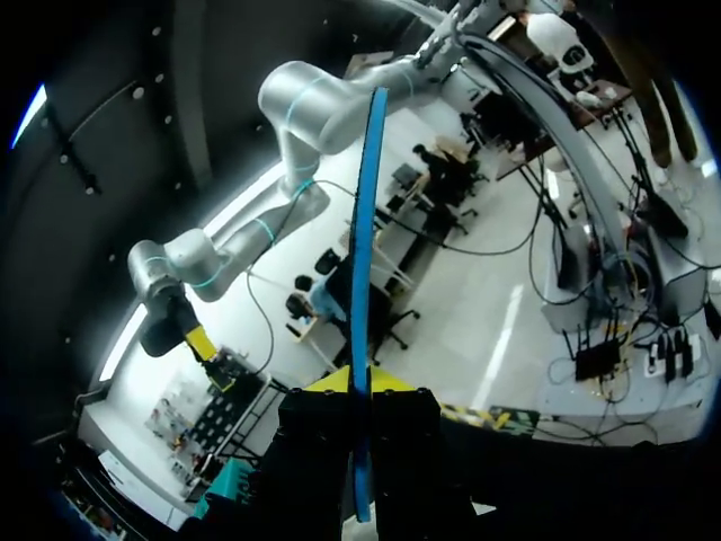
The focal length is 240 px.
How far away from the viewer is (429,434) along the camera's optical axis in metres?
0.060

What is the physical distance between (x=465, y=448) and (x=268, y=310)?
2.999m

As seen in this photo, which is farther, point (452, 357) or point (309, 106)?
point (452, 357)

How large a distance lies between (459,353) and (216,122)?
3.599m

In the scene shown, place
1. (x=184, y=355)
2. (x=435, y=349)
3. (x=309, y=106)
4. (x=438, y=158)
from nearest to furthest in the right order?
(x=309, y=106)
(x=435, y=349)
(x=184, y=355)
(x=438, y=158)

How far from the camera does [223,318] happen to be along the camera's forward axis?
8.655 feet

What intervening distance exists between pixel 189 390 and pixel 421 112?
6.299 metres

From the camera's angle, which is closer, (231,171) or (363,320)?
(363,320)

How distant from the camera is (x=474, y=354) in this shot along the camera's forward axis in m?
1.308

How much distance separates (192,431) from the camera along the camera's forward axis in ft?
5.804

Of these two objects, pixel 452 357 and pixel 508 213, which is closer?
pixel 452 357

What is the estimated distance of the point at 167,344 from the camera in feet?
0.867

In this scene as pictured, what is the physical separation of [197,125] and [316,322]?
2.400 m

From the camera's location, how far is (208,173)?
7.552ft

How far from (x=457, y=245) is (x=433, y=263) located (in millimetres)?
415

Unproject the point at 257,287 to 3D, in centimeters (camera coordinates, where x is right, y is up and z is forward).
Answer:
(-136.2, -15.0, 292.3)

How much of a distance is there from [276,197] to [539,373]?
369.2 cm

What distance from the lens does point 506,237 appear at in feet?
6.093

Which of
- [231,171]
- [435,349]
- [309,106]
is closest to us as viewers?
[309,106]

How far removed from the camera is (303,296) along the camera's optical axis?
2887 millimetres

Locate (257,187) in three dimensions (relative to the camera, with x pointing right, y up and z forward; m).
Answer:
(-1.389, 1.192, 2.822)

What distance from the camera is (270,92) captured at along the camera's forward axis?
26.9cm

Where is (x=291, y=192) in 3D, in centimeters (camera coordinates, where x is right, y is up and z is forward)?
(-20.2, 24.4, 63.8)
